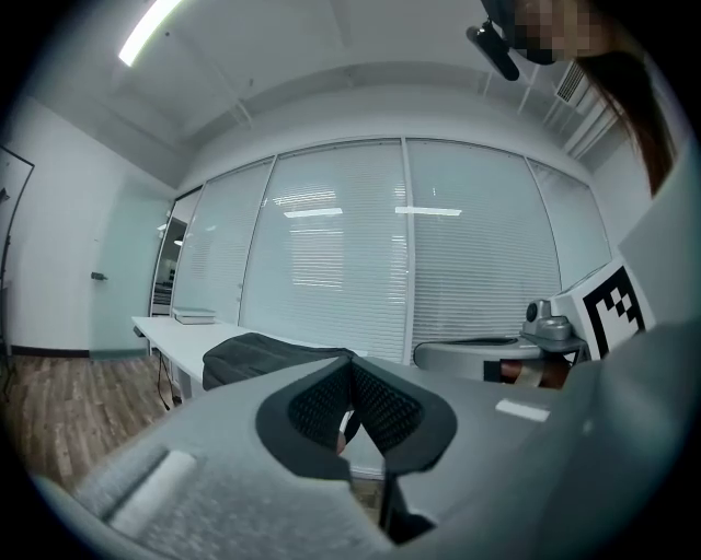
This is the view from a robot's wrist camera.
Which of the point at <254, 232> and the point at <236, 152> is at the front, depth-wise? the point at <254, 232>
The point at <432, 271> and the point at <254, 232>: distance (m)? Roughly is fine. approximately 1.26 m
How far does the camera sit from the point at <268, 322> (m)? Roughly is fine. approximately 0.99 m
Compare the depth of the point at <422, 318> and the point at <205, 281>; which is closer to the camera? the point at <422, 318>
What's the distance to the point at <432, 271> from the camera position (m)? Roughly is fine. approximately 0.85 m
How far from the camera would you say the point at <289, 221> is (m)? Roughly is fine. approximately 1.10 m
